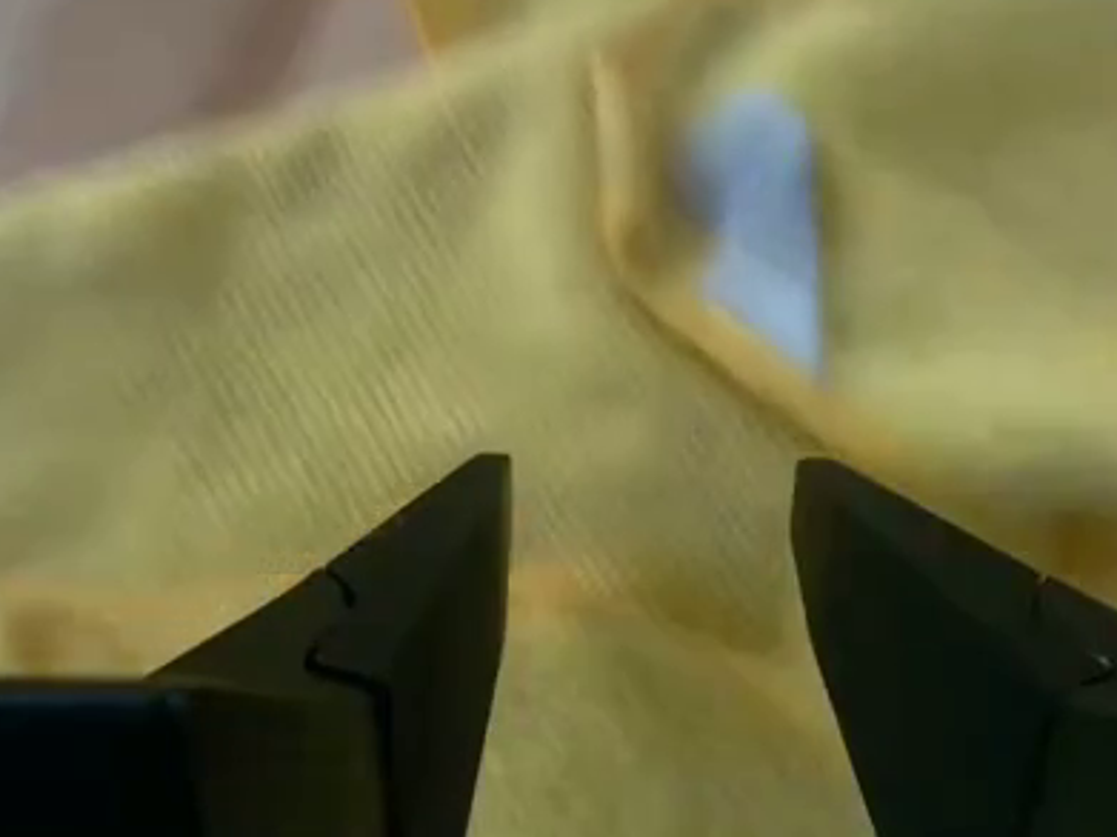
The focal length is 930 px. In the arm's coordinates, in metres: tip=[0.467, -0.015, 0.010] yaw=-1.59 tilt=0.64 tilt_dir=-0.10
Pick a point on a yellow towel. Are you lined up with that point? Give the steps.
Yellow towel: at (52, 407)
Spot straight below the gripper: (646, 524)
Offset right in the image ≈ -0.086 m
Offset up in the image ≈ 0.016 m
Image right, in the arm's axes = (cos(yaw), sin(yaw)) = (cos(-1.59), sin(-1.59)) = (-0.019, -1.000)
Image up, in the arm's axes = (-sin(yaw), cos(yaw)) = (1.000, -0.019)
Move = offset right × image right + offset up × image up = -0.086 × (-0.019, -1.000) + 0.016 × (1.000, -0.019) = (0.018, 0.086) m
Goal = tip + move = (0.467, -0.015) + (0.018, 0.086) = (0.485, 0.071) m
Length of the move = √(0.018² + 0.086²) = 0.088 m
Lined up (within 0.02 m)? 0.088 ≥ 0.02, so no
